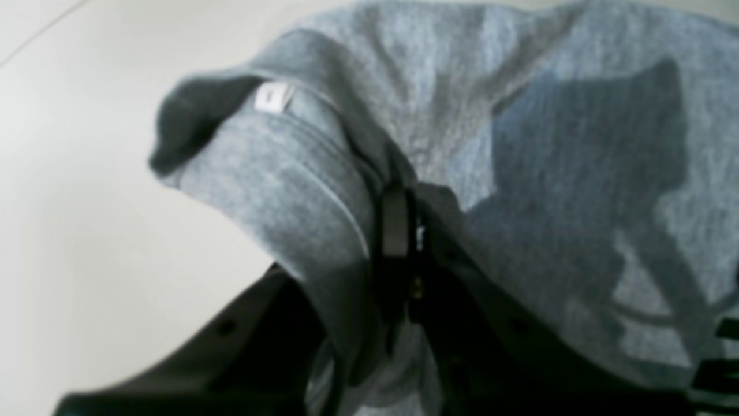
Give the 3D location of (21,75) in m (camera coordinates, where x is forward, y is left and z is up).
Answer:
(0.168, 0.196, 0.075)

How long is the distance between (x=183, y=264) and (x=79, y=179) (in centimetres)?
7.9

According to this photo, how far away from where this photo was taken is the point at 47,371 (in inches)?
9.20

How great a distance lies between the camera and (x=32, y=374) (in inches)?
9.52

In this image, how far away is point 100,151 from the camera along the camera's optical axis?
0.17 meters

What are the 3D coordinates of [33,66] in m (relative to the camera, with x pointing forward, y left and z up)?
(0.167, 0.187, 0.079)

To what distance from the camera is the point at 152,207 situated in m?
0.17

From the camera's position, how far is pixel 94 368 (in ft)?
0.71

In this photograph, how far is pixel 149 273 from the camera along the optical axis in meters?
0.18

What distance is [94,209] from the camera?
0.581 feet

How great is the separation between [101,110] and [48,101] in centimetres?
3.6

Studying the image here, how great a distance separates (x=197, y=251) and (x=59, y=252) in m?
0.11

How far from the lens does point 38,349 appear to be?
22.8cm

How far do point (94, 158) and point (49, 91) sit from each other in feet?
0.14

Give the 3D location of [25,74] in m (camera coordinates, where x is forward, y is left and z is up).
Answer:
(0.168, 0.193, 0.076)

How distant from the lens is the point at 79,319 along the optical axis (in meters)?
0.20

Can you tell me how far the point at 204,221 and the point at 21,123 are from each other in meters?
0.13

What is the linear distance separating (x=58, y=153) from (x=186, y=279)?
10.2 centimetres
